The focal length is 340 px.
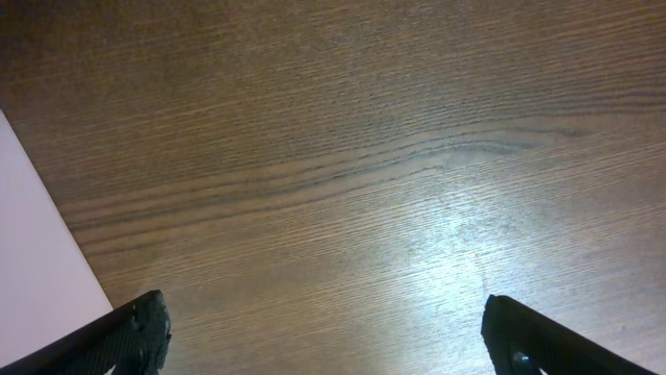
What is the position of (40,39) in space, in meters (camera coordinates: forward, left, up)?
(0.167, 0.145, 0.073)

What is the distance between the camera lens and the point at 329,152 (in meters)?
0.206

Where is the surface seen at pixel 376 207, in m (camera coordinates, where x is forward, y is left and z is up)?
(0.222, -0.030, -0.014)

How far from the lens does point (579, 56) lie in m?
0.207

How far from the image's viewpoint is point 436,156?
216 mm

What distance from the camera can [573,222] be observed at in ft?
0.813

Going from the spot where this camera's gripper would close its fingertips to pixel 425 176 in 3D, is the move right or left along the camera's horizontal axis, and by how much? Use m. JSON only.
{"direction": "right", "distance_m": 0.062}

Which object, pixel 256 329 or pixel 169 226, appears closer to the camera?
pixel 169 226

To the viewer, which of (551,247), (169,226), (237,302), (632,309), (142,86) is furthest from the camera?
(632,309)

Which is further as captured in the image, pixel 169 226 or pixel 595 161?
pixel 595 161

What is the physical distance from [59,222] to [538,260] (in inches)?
12.78

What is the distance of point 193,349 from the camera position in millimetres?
240

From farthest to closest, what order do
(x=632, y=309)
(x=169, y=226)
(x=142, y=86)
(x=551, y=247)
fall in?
(x=632, y=309) → (x=551, y=247) → (x=169, y=226) → (x=142, y=86)

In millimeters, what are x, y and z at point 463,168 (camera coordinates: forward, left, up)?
(221, -88, 12)

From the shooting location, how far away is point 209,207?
20.7cm

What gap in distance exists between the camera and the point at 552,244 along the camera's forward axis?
25.2cm

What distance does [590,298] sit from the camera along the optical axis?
0.905 ft

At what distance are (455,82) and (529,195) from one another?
9.9 centimetres

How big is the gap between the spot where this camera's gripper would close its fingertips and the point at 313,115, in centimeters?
12.8

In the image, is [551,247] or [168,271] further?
[551,247]

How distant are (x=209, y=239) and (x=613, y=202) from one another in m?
0.288

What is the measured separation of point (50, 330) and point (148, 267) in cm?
5.6

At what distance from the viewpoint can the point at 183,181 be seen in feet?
0.655

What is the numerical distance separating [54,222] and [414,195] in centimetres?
21.6

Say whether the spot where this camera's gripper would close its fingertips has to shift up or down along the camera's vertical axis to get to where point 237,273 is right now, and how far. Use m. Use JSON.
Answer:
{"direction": "down", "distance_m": 0.023}

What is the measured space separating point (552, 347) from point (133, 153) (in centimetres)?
20.6

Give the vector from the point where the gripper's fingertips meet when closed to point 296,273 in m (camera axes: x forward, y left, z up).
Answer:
(0.136, 0.023, -0.025)
